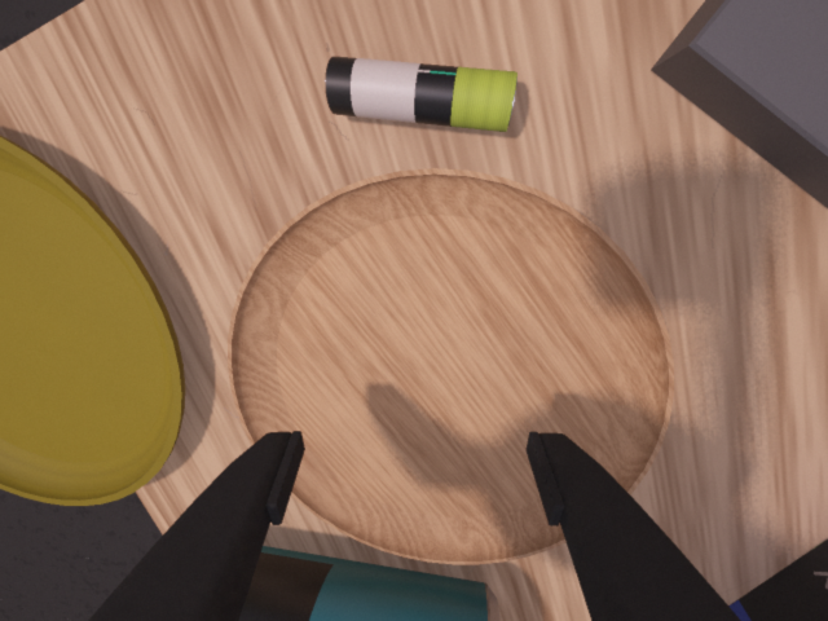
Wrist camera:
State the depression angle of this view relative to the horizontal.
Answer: 69 degrees.
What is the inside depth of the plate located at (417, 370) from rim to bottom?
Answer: 1 cm.
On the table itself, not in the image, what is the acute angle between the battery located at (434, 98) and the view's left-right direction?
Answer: 6 degrees.
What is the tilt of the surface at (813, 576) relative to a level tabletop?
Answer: 90 degrees.
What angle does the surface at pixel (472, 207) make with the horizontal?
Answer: 27 degrees.
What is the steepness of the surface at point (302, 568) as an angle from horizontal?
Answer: 69 degrees.
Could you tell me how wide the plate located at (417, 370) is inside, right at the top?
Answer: 15 cm.
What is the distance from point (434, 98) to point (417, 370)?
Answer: 9 cm.
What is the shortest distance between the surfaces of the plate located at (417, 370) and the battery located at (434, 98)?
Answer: 1 cm.
